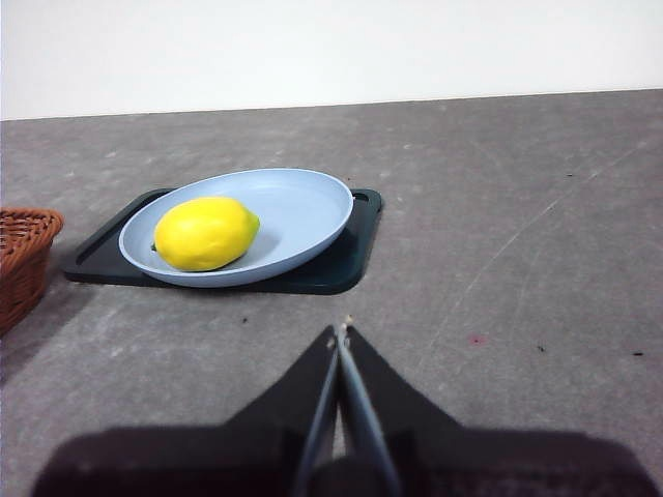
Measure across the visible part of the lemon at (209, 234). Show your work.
Real size ≈ 7.4 cm
Edges: (154, 234), (255, 234)
Apparent size = 255 − 154 = 101 px
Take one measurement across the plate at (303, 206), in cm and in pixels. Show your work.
Real size ≈ 18.9 cm
Edges: (122, 254), (352, 203)
Apparent size = √((352 − 122)² + (254 − 203)²) = 236 px
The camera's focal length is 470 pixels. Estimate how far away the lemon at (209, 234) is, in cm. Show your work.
Depth = focal length × real size ÷ apparent size = 470 × 7.4 ÷ 101 = 34.4 cm
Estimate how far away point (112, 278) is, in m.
0.391
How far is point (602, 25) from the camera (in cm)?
65.0
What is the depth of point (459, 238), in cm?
39.8
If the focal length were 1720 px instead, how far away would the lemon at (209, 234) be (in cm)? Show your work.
Depth = focal length × real size ÷ apparent size = 1720 × 7.4 ÷ 101 = 126.0 cm
